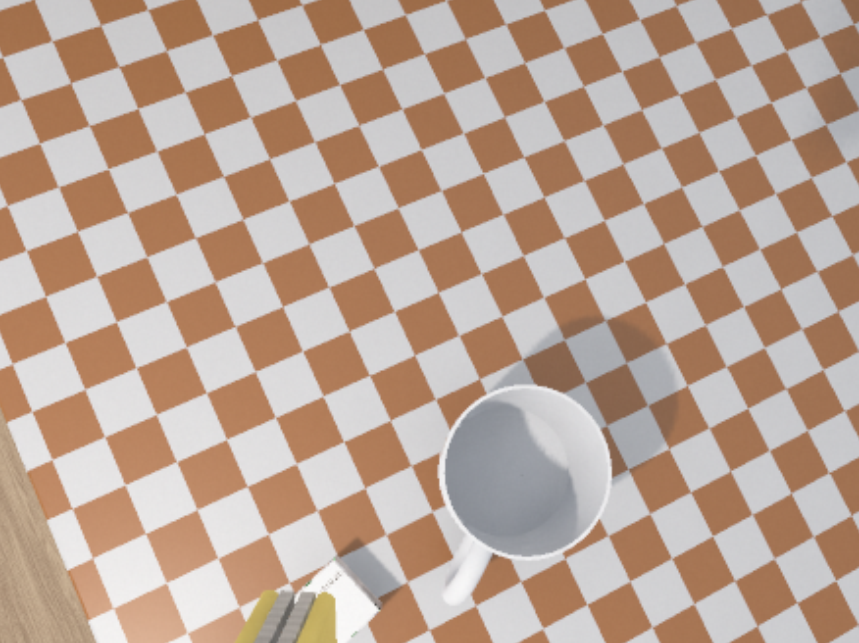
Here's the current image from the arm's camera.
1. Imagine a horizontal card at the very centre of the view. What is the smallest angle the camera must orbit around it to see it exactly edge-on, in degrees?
78°
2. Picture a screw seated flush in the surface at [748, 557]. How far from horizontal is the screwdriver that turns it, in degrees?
90°
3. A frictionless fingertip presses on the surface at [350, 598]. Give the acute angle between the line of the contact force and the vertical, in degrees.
1°
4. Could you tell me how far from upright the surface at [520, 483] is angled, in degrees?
90°
